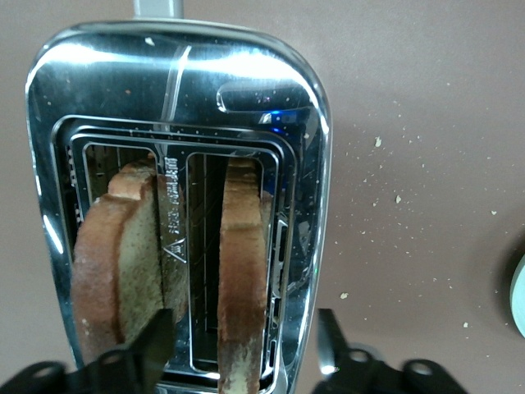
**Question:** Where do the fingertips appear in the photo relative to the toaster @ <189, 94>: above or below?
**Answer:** Below.

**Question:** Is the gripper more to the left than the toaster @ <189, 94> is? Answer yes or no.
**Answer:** No.

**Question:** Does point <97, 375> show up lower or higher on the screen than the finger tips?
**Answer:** Lower.

